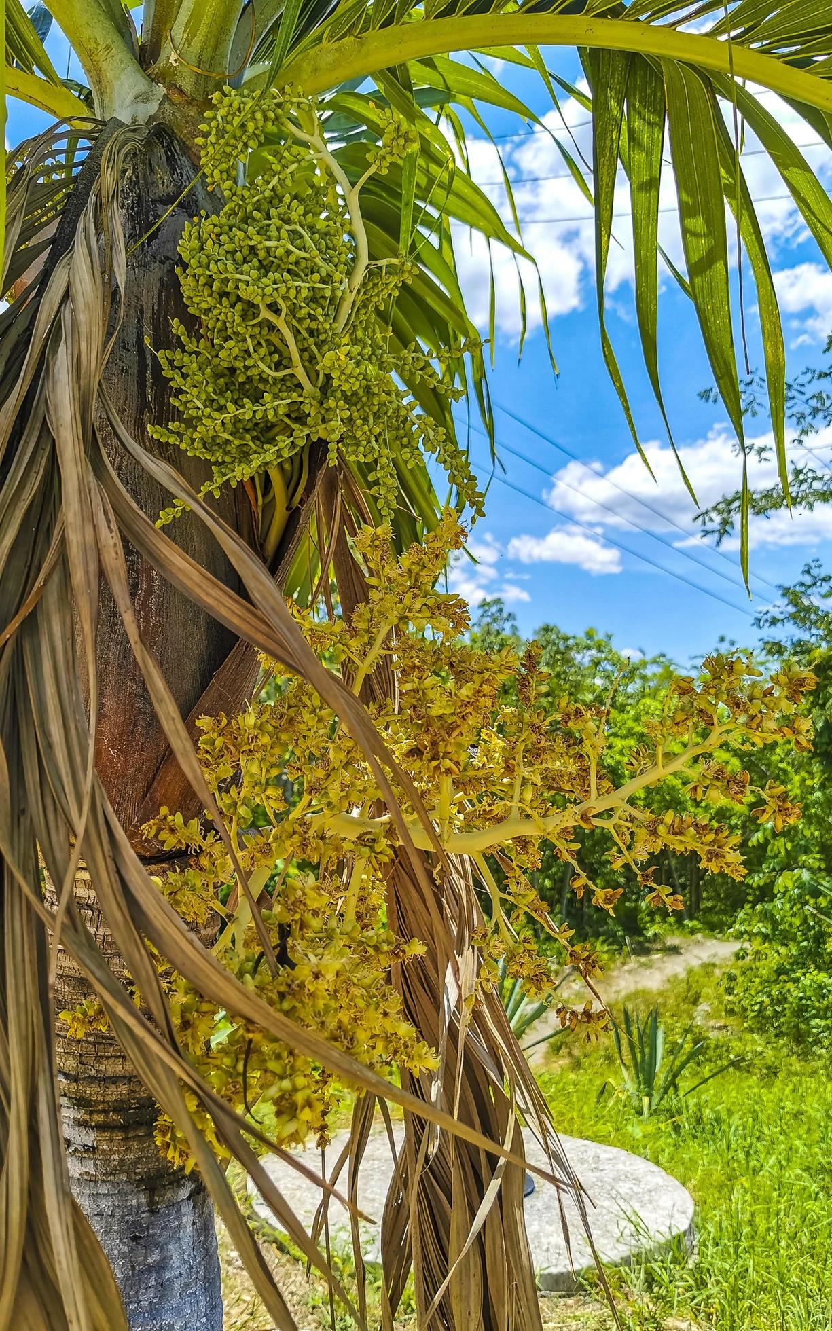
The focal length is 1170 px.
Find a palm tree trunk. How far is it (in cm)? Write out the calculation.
Pixel: (131, 762)
Edges: (140, 1330), (159, 128)
Span in pixels = sqrt((159 - 140)^2 + (1330 - 128)^2) = 1202 px
True span: about 121.6 cm
Depth = focal length * true span / span in pixels = 1170 * 121.6 / 1202 = 118.4 cm
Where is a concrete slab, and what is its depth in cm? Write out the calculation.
Pixel: (600, 1171)
Edges: (249, 1188), (693, 1215)
Span in pixels = sqrt((693 - 249)^2 + (1215 - 1188)^2) = 445 px
True span: about 133.2 cm
Depth = focal length * true span / span in pixels = 1170 * 133.2 / 445 = 350.2 cm
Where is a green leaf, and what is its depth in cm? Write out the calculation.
Pixel: (707, 241)
Edges: (683, 66), (747, 585)
Span in pixels = sqrt((747 - 683)^2 + (585 - 66)^2) = 523 px
True span: about 55.7 cm
Depth = focal length * true span / span in pixels = 1170 * 55.7 / 523 = 124.6 cm
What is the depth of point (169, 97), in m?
1.224
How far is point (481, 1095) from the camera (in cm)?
128.2
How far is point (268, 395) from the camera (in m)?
1.103
